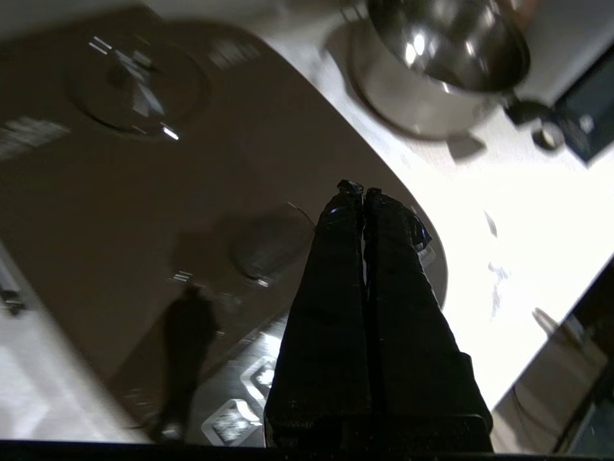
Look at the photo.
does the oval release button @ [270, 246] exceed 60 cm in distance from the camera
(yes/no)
no

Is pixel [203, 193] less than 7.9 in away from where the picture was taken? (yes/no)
no

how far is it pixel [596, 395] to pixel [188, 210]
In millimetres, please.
Roughly 505 mm in a straight line.

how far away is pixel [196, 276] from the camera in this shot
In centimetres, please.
It's roughly 24.9 cm from the lens.

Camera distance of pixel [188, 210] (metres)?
Its depth is about 0.266 m.

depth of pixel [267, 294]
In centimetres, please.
Somewhere near 25.6 cm.

